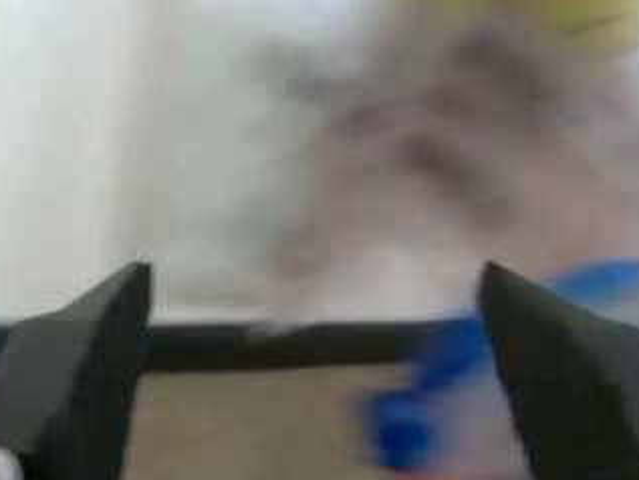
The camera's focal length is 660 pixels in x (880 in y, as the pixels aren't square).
the surface at <283, 43> z-depth: 30 cm
the surface at <289, 120> z-depth: 32 cm
the surface at <97, 7> z-depth: 34 cm
the surface at <301, 39> z-depth: 30 cm
the surface at <162, 382> z-depth: 57 cm
the surface at <377, 271> z-depth: 59 cm
range the surface at <162, 382> to the surface at <97, 7>: 29 cm
